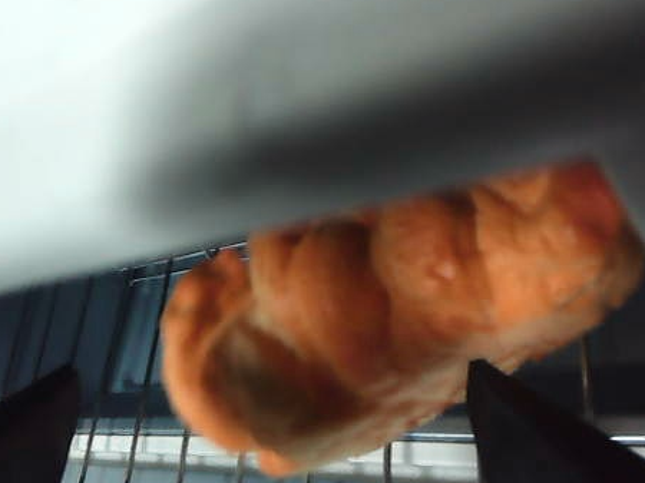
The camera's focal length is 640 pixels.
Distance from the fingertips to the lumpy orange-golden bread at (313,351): 1cm.
